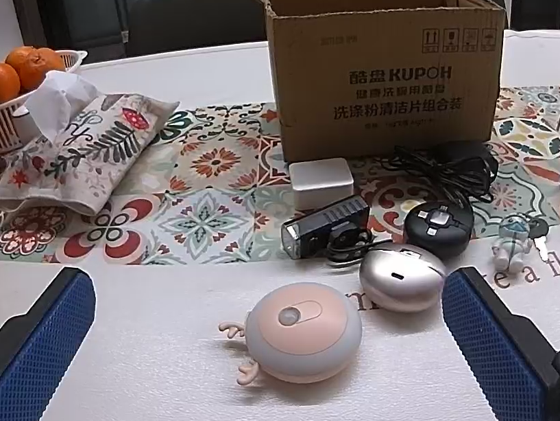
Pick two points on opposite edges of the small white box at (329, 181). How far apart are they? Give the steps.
Physical size ≈ 5.3 cm
Endpoints: (293, 188), (352, 177)
Size in the image = √((352 − 293)² + (188 − 177)²) = 60 px
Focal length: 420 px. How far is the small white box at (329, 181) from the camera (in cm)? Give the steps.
Distance from the camera = focal length × physical size / size in the image = 420 × 5.3 / 60 = 37.1 cm
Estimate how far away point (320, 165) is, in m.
0.383
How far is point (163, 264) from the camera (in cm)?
32.4
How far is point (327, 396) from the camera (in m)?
0.215
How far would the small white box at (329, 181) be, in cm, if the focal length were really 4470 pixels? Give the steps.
Distance from the camera = focal length × physical size / size in the image = 4470 × 5.3 / 60 = 394.9 cm
